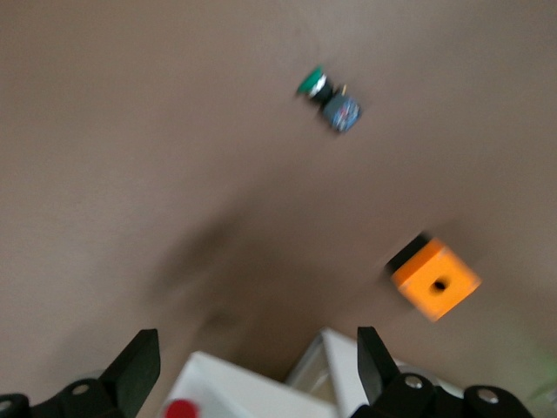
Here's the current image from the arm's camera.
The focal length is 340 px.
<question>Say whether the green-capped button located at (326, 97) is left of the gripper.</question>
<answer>no</answer>
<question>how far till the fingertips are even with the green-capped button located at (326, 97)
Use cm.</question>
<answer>26.2 centimeters</answer>
